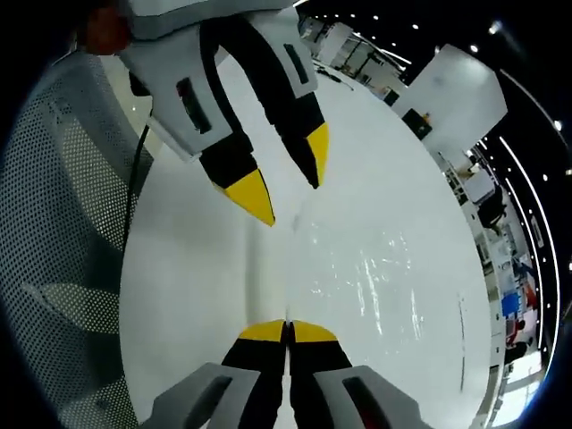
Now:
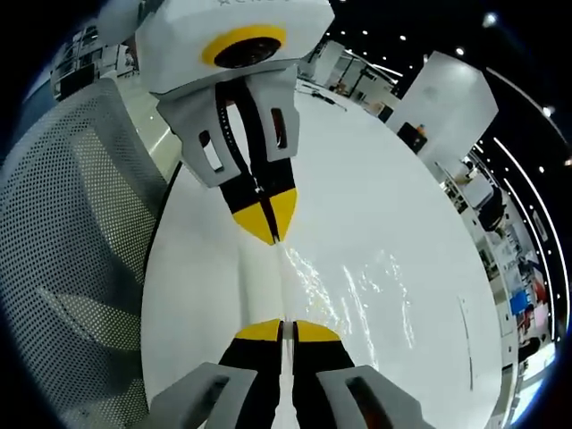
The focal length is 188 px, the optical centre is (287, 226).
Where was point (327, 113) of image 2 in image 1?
[334, 90]
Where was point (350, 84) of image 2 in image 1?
[356, 66]
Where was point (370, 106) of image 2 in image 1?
[375, 89]
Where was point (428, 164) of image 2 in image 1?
[432, 152]
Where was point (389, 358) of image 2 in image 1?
[392, 352]
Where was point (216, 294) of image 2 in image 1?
[214, 283]
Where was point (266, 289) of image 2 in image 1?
[271, 277]
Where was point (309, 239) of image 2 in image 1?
[318, 222]
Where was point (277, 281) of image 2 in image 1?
[283, 269]
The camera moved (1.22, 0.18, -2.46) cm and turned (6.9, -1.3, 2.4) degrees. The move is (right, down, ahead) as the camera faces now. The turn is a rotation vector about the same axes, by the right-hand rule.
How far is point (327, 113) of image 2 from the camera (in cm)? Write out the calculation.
In image 1: (334, 90)
Lens distortion: too large to triangulate
Depth ≈ 66.4 cm
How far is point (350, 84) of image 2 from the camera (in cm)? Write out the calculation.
In image 1: (356, 66)
Lens distortion: too large to triangulate
Depth ≈ 381.1 cm
